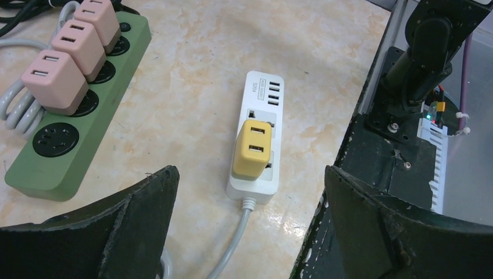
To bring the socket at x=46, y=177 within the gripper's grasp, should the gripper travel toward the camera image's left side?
Yes.
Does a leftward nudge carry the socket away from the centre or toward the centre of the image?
Away from the centre.
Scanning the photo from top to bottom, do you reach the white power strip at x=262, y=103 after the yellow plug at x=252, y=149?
No.
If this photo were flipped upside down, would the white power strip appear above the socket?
No.
